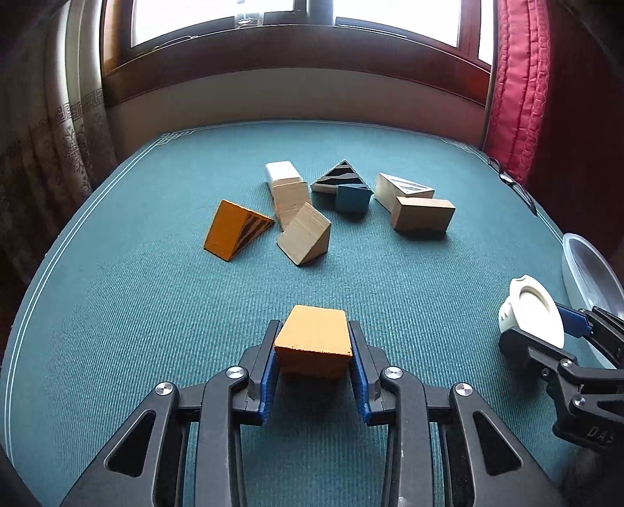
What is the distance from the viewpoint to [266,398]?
2.82 inches

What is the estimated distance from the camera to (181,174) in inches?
10.36

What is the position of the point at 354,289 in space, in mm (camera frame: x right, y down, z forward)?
(28, 17, 156)

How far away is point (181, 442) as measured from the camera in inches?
2.11

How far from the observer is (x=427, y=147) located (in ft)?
1.239

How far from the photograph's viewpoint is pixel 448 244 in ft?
0.631

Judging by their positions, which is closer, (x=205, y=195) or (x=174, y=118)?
(x=205, y=195)

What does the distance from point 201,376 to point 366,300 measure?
0.110m

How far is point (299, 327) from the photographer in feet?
0.334

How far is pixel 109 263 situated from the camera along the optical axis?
0.523ft

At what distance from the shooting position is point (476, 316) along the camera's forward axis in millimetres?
142

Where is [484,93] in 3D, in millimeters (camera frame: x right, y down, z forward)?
(460, -454, 386)

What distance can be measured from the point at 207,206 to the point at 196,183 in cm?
6.1

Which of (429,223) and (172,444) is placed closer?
(172,444)

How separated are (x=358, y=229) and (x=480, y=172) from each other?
33.2 cm

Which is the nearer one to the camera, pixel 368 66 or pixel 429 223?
pixel 429 223

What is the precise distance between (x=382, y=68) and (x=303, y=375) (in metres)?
0.589
